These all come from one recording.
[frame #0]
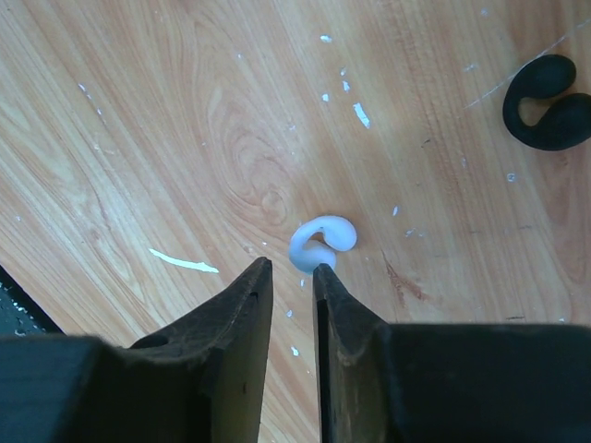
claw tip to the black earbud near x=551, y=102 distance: 4 inches
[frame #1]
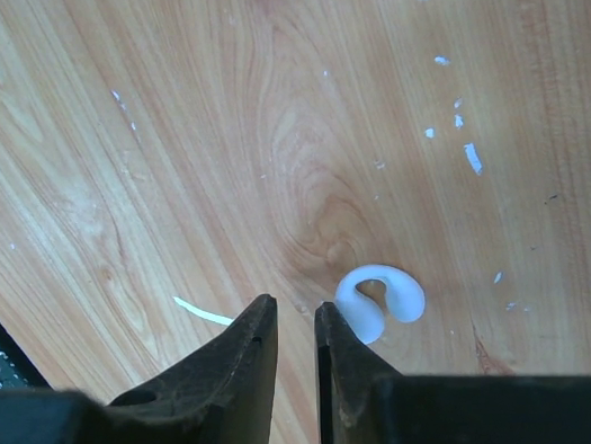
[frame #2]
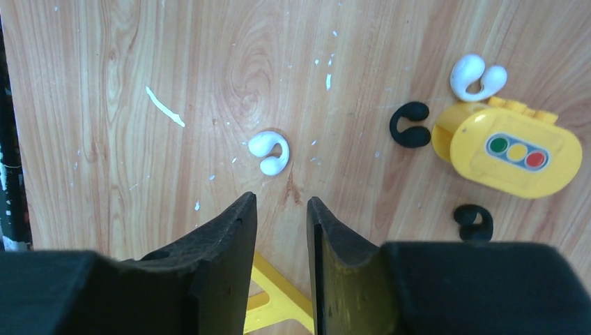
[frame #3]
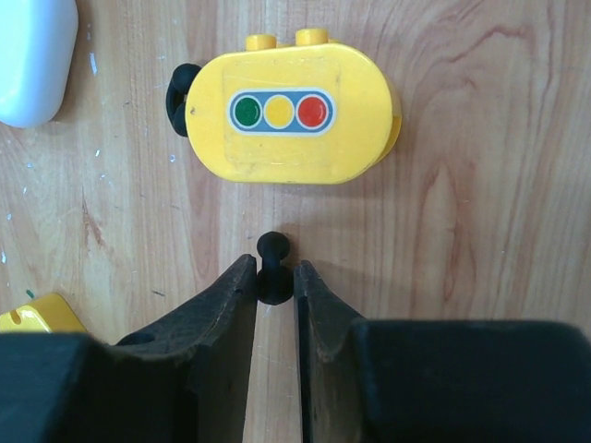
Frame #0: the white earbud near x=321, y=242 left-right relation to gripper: right
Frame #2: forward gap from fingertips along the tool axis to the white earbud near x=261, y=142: 2 inches
